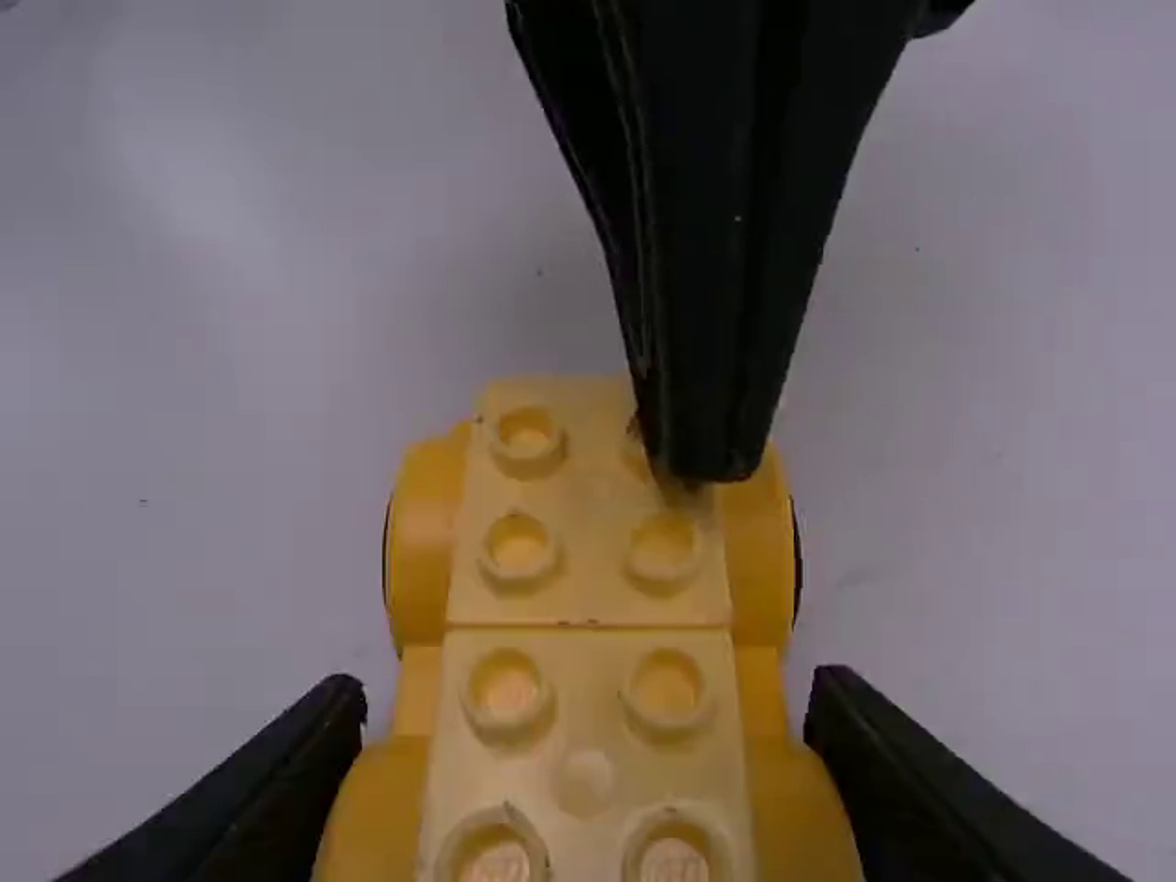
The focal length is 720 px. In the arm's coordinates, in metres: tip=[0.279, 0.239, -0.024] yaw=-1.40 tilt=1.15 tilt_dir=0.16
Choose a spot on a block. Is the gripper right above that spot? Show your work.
Block: at (585, 757)
Where the gripper would land: (595, 713)
Gap right in the image ~ -0.001 m
Gap up in the image ~ -0.012 m
Image right, in the arm's axes = (cos(yaw), sin(yaw)) = (cos(-1.40), sin(-1.40)) = (0.170, -0.985)
Image up, in the arm's axes = (-sin(yaw), cos(yaw)) = (0.985, 0.170)
Move = gap right * image right + gap up * image up = -0.001 * (0.170, -0.985) + (-0.012) * (0.985, 0.170) = (-0.012, -0.001) m
New position = tip + move = (0.279, 0.239) + (-0.012, -0.001) = (0.267, 0.238) m
Distance to move = sqrt((-0.012)**2 + (-0.001)**2) = 0.012 m
Lined up (within 0.02 m)? 0.012 < 0.02, so yes
